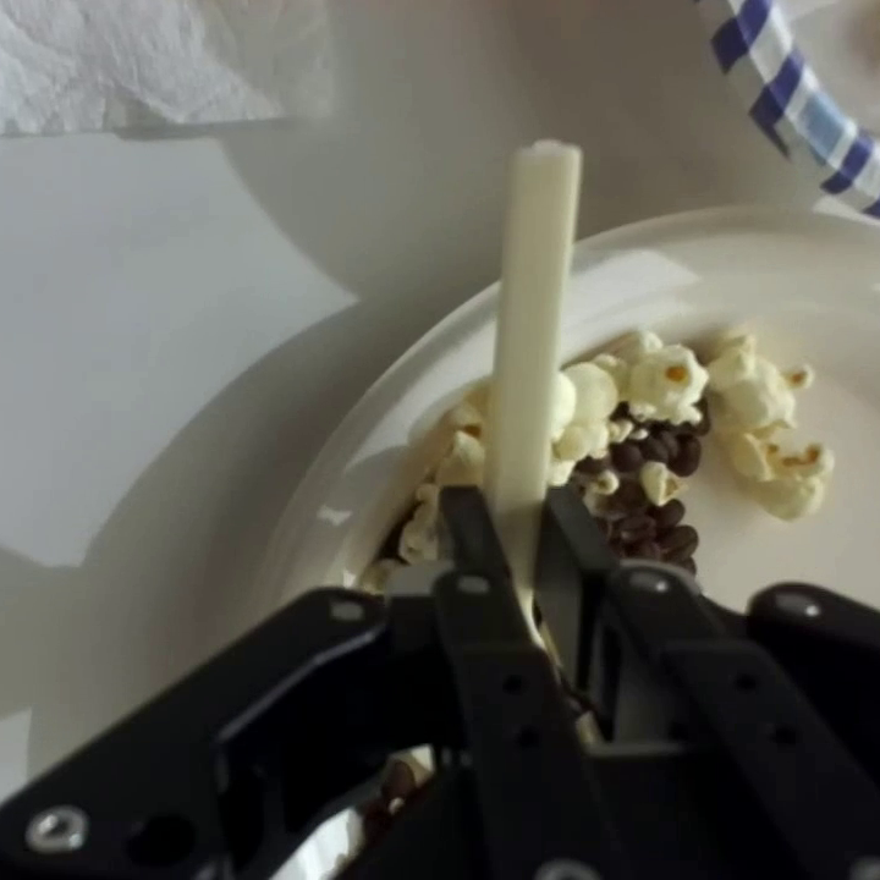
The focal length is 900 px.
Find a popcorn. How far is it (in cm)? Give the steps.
Location: (669, 377)
Endpoints: (629, 379), (704, 387)
Span in the image = √((704 − 629)² + (387 − 379)²) = 75 px
Actual span ≈ 1.5 cm
Distance = focal length × actual span / span in the image = 900 × 1.5 / 75 = 18.0 cm
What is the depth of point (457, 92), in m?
0.184
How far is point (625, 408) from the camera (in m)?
0.187
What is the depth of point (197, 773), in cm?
9.1
